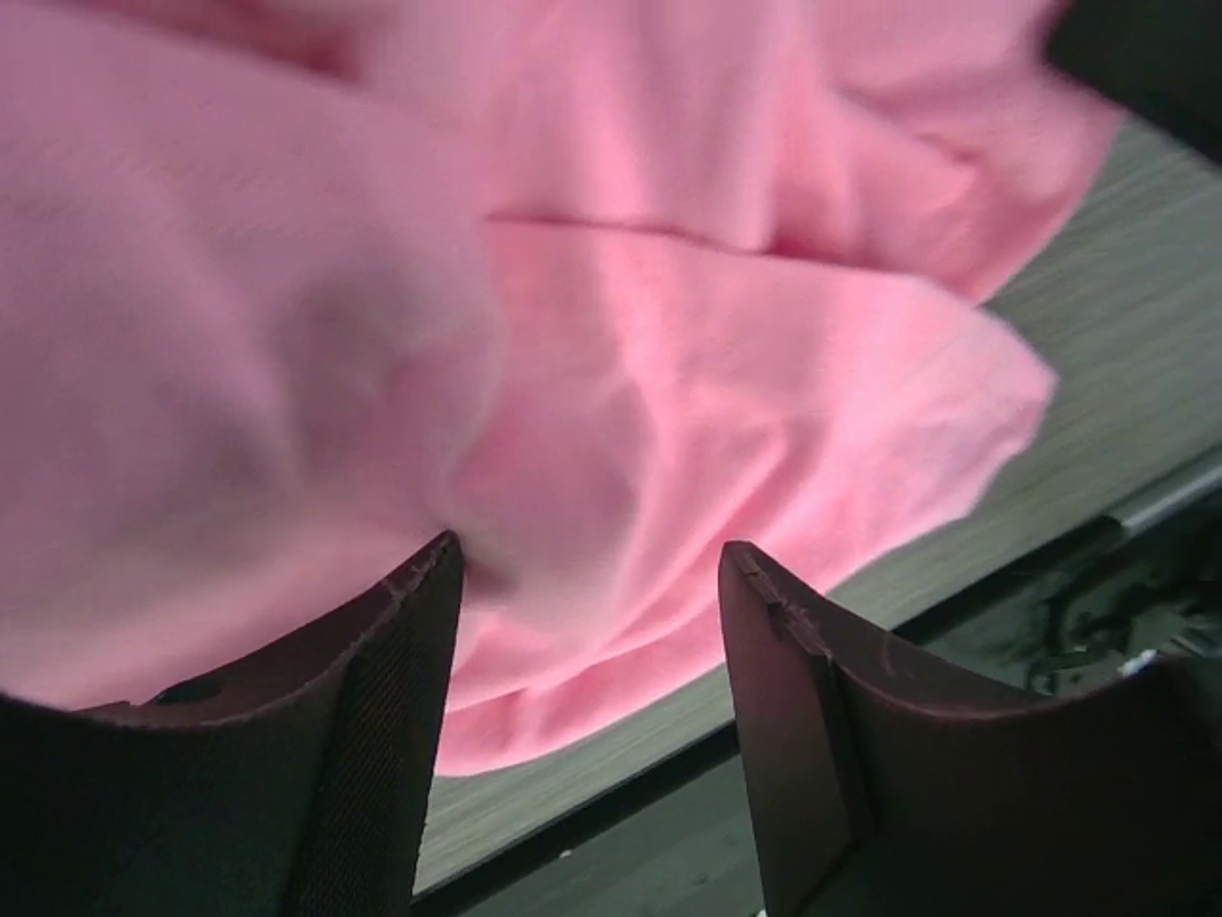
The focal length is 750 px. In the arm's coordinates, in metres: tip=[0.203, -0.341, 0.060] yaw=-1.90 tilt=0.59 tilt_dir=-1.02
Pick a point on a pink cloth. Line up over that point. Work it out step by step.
Pink cloth: at (596, 287)
Spot straight below the gripper: (566, 516)
Offset right in the picture: about 0.012 m
Offset up in the picture: about 0.046 m
Picture right, in the arm's axes = (cos(yaw), sin(yaw)) = (cos(-1.90), sin(-1.90)) = (-0.323, -0.946)
Picture up, in the arm's axes = (-sin(yaw), cos(yaw)) = (0.946, -0.323)
Move = offset right * picture right + offset up * picture up = 0.012 * (-0.323, -0.946) + 0.046 * (0.946, -0.323) = (0.040, -0.026) m
Target = tip + move = (0.203, -0.341) + (0.040, -0.026) = (0.243, -0.367) m
Length of the move = sqrt(0.040^2 + (-0.026)^2) = 0.048 m
Lined up to begin with (within 0.02 m)? 0.048 >= 0.02, so no
